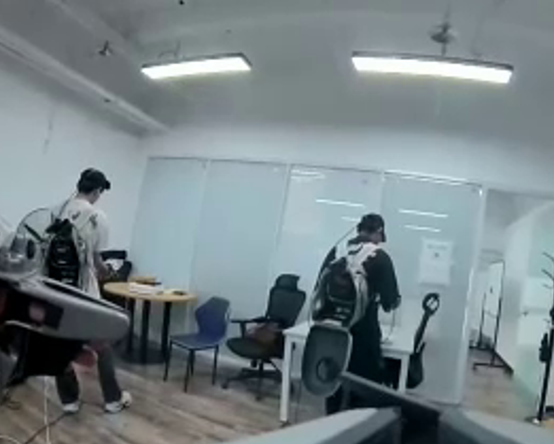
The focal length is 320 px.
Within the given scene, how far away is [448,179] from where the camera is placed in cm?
290.7

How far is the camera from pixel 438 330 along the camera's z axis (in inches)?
108.26

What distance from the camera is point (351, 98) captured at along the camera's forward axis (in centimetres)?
349.7

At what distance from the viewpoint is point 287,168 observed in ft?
12.033

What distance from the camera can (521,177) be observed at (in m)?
2.581

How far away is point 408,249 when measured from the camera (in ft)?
9.786

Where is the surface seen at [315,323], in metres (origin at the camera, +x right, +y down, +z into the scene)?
(0.209, 0.621, 1.940)

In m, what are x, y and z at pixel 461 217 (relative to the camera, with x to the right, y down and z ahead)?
(1.784, -0.074, 2.813)

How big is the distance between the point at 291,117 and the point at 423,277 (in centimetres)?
230.7

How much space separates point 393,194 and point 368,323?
1668mm

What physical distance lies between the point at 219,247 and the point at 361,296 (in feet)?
7.584

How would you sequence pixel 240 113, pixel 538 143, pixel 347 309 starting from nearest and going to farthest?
pixel 347 309 < pixel 538 143 < pixel 240 113

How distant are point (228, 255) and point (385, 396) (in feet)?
11.387

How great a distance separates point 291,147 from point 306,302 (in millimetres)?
1695

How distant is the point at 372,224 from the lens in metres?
2.075

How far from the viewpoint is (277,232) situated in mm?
3599

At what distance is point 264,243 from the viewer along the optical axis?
3.646 m

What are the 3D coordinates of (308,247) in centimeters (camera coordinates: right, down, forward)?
(32.2, 26.4, 342.1)

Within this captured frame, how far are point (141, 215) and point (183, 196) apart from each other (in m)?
0.713

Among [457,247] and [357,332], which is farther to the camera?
[457,247]

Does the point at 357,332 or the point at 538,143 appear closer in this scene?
the point at 357,332

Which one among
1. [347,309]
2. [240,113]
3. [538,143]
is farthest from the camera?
[240,113]

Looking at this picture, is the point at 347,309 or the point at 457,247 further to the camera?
the point at 457,247
